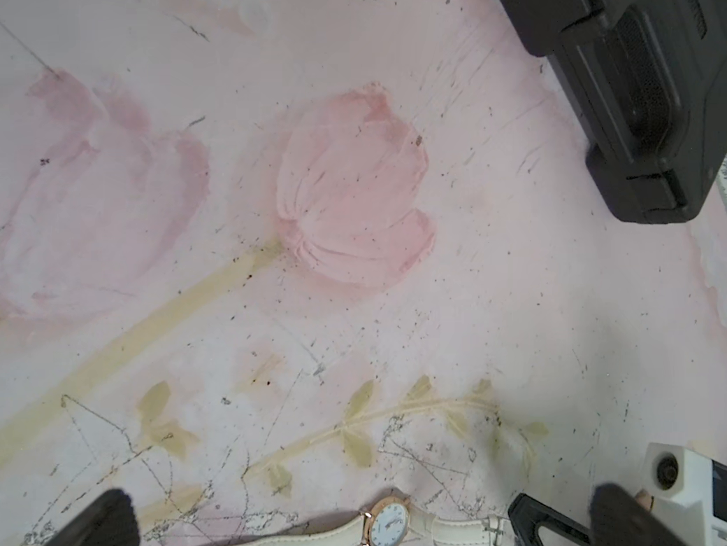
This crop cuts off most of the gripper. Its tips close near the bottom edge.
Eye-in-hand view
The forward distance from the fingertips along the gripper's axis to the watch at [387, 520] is 13 centimetres.
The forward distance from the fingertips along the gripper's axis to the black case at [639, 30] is 27 centimetres.
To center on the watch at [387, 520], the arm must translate right.
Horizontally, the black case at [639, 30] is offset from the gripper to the right.
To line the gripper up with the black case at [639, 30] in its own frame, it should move 18 centimetres to the right and 7 centimetres up.
